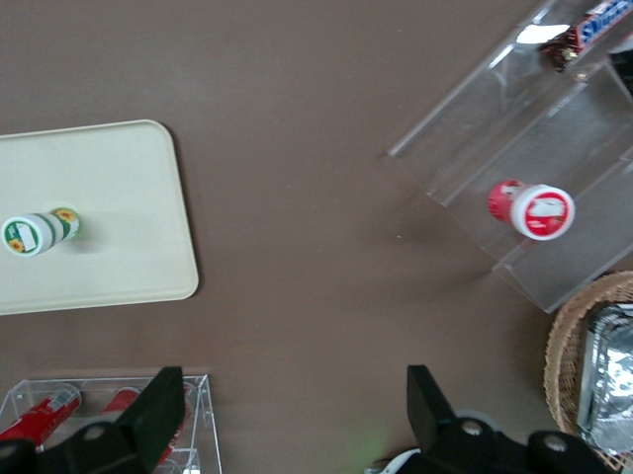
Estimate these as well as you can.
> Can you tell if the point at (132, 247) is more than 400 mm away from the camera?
Yes
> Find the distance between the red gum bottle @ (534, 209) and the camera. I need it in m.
About 0.372 m.
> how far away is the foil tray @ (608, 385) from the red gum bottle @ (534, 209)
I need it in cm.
Close to 34.5 cm.
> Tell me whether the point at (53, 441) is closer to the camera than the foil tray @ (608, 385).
No
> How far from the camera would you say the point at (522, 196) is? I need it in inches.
It's roughly 14.9 in from the lens.
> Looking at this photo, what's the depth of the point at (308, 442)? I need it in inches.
About 25.7 in.
